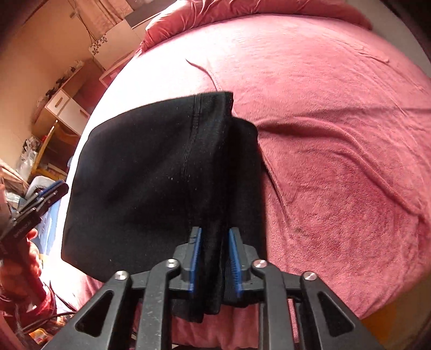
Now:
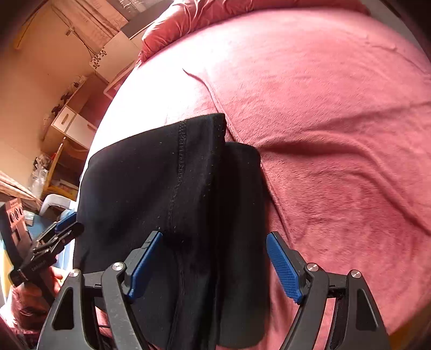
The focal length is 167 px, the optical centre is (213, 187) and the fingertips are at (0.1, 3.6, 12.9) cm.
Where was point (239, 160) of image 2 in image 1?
[242, 133]
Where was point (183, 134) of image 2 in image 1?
[198, 102]
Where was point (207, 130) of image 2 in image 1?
[220, 102]
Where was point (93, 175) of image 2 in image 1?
[94, 145]
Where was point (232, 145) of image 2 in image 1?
[236, 120]
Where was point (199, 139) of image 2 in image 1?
[212, 107]
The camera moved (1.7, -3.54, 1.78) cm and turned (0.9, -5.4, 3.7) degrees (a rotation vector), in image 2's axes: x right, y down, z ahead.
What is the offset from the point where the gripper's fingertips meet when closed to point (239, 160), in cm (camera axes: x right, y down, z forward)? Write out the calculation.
Same point in image 1: (242, 133)
Lens distortion: too large to triangulate
Depth: about 15.1 cm
Right of the camera = (x - centre x) * depth / focal length = (239 - 213) * 15.1 / 167 = 2.4 cm
Down from the camera = (y - centre y) * depth / focal length = (160 - 187) * 15.1 / 167 = -2.4 cm
Offset = (right, down, depth) - fingertips = (2.4, -2.4, 15.1) - (0.1, 3.6, 12.9) = (2.3, -6.0, 2.2) cm
Between the fingers? no
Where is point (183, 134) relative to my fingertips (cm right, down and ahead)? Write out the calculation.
Same point in image 1: (198, 102)
Lens distortion: too large to triangulate
Depth: about 15.3 cm
Right of the camera: about -2.9 cm
Down from the camera: about -5.1 cm
Offset = (right, down, depth) - fingertips = (-2.9, -5.1, 15.3) - (0.1, 3.6, 12.9) = (-3.0, -8.7, 2.4) cm
Between the fingers? no
